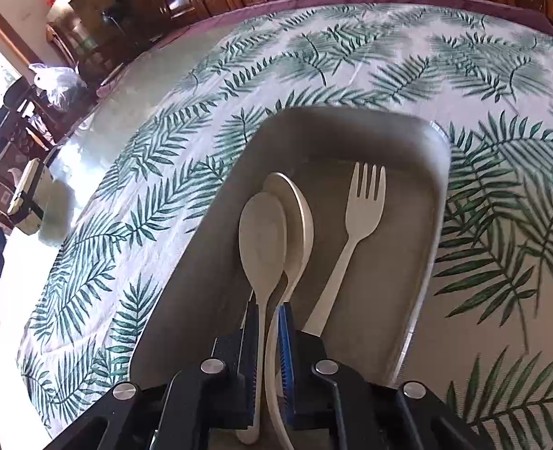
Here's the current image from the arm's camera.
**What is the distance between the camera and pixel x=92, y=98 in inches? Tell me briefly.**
Pixel x=92, y=98 has a depth from the camera of 50.2 in.

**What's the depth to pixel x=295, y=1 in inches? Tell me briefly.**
Looking through the camera, pixel x=295, y=1 is about 33.4 in away.

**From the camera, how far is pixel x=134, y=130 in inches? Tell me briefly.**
The camera depth at pixel x=134, y=130 is 15.6 in.

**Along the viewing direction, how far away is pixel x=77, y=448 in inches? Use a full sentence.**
The distance from the camera to pixel x=77, y=448 comes out to 1.5 in.

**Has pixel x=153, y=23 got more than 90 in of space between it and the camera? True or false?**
False.

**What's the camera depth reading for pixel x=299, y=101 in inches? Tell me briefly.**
The camera sees pixel x=299, y=101 at a depth of 10.8 in.

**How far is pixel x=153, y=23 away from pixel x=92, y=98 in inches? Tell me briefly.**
The distance from pixel x=153, y=23 to pixel x=92, y=98 is 23.7 in.

